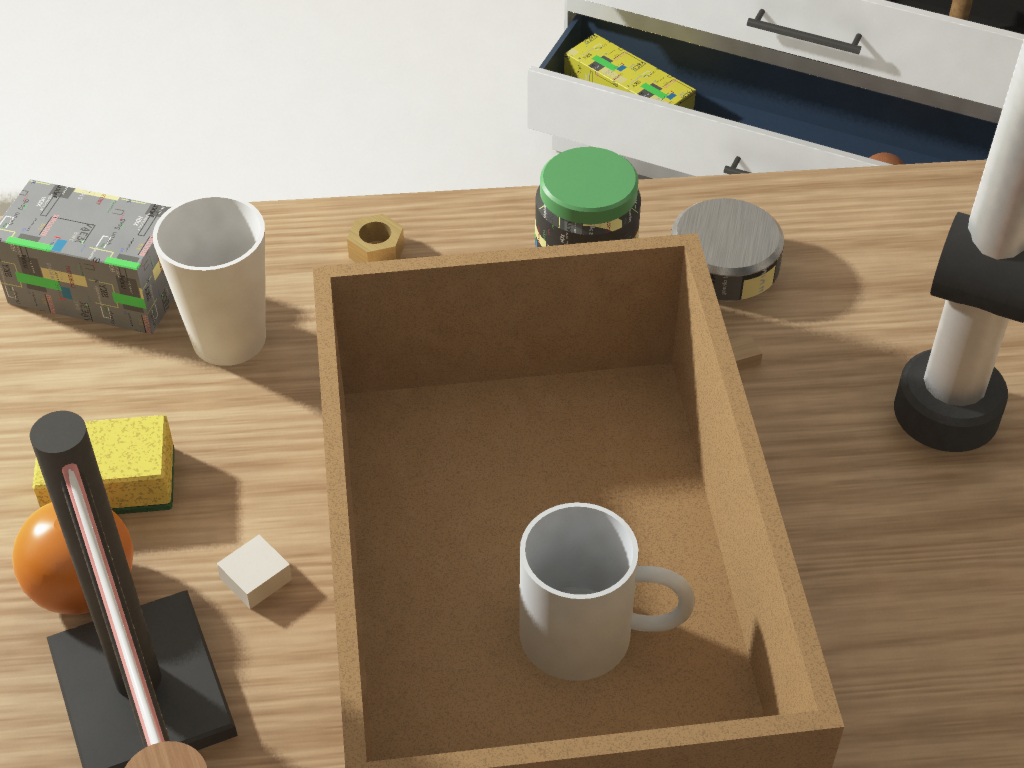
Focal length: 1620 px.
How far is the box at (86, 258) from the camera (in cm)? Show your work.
Physical size ~ 9.4 cm
Endpoints: (75, 317), (100, 193)
Apparent size = sqrt((100 - 75)**2 + (317 - 193)**2) = 126 px
Depth = focal length * physical size / apparent size = 1620 * 9.4 / 126 = 120.9 cm
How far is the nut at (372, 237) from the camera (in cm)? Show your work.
Physical size ~ 4.3 cm
Endpoints: (347, 240), (403, 235)
Apparent size = sqrt((403 - 347)**2 + (240 - 235)**2) = 56 px
Depth = focal length * physical size / apparent size = 1620 * 4.3 / 56 = 124.4 cm
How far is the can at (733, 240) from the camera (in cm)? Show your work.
Physical size ~ 8.5 cm
Endpoints: (705, 201), (767, 289)
Apparent size = sqrt((767 - 705)**2 + (289 - 201)**2) = 108 px
Depth = focal length * physical size / apparent size = 1620 * 8.5 / 108 = 127.5 cm
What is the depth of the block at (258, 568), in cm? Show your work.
Physical size ~ 3.8 cm
Endpoints: (230, 588), (279, 554)
Apparent size = sqrt((279 - 230)**2 + (588 - 554)**2) = 60 px
Depth = focal length * physical size / apparent size = 1620 * 3.8 / 60 = 102.6 cm
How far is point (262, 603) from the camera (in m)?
1.043
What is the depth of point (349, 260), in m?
1.254
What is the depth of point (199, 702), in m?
0.977
